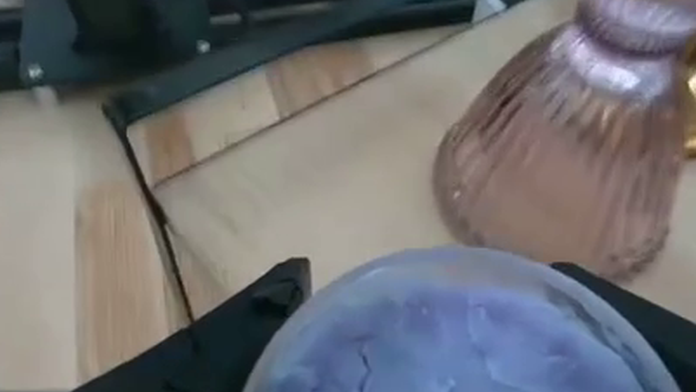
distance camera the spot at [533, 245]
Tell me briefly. Along the camera's viewing axis, the spot at [533, 245] is 14.9cm out.
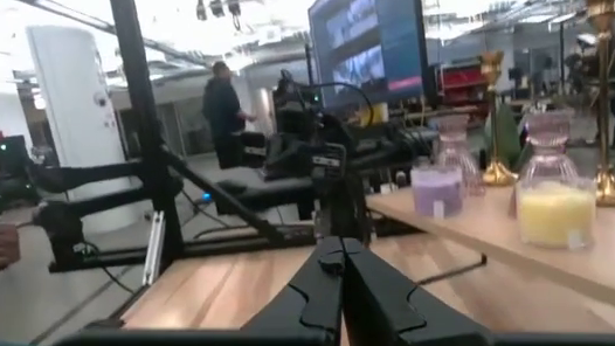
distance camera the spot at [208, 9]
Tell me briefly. Along the camera's viewing axis, the spot at [208, 9] is 486.1cm out.
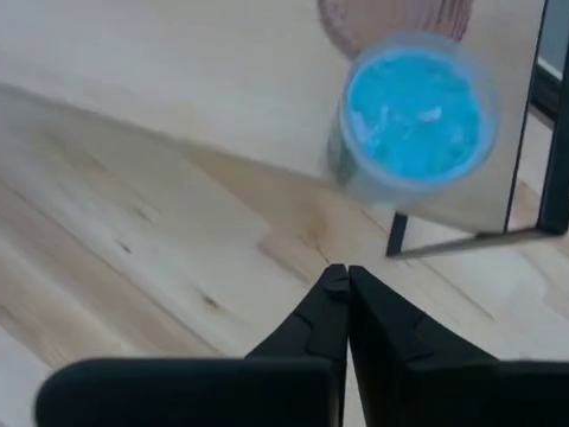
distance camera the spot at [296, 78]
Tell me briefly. Along the camera's viewing axis, the spot at [296, 78] is 16.6cm out.
